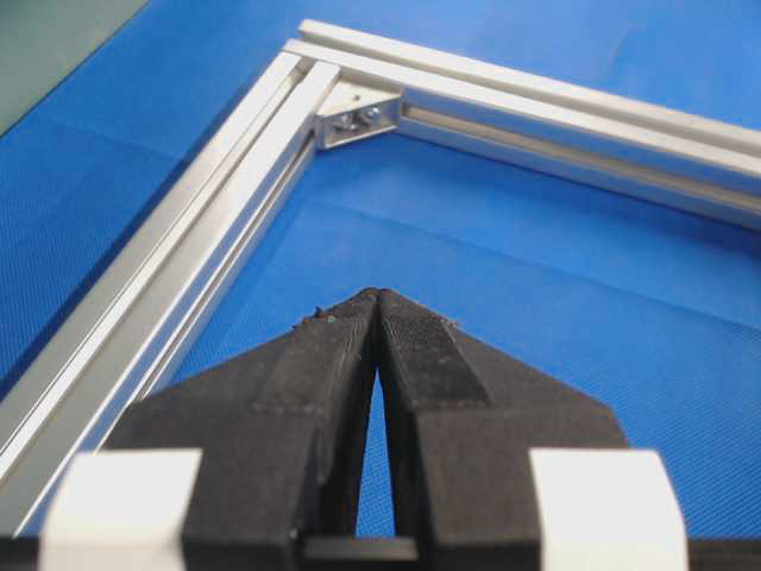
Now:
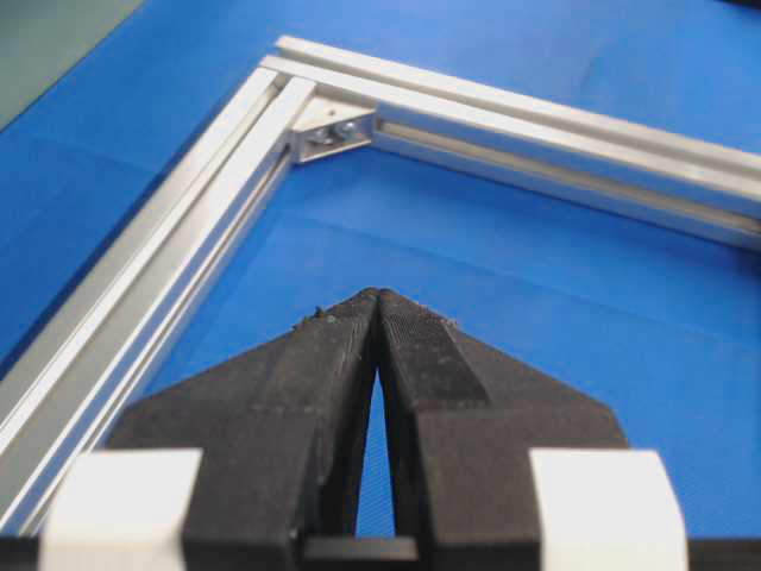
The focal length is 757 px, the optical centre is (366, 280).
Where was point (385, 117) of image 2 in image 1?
[411, 102]
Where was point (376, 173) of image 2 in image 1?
[401, 159]
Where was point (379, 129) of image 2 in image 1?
[405, 114]
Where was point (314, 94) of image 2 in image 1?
[338, 79]
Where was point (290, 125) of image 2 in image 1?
[314, 110]
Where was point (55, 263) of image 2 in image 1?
[78, 252]
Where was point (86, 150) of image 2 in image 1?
[108, 137]
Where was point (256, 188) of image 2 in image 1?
[279, 176]
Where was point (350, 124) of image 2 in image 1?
[375, 109]
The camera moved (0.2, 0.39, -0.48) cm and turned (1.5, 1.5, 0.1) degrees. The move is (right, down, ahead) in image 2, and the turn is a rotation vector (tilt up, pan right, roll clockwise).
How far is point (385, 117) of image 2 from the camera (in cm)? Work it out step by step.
Same point in image 1: (411, 102)
Lens distortion: small
Corrected for the turn = (411, 102) rotated by (-1.5, -1.5, -0.1) degrees = (391, 123)
Disparity in x = 391 − 385 = 6 px, too small to triangulate
Depth ≈ 34.3 cm
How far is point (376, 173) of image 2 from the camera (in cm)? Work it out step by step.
Same point in image 1: (401, 159)
Lens distortion: small
Corrected for the turn = (401, 159) rotated by (-1.5, -1.5, -0.1) degrees = (381, 179)
Disparity in y = 179 − 173 = 6 px, too small to triangulate
Depth ≈ 34.6 cm
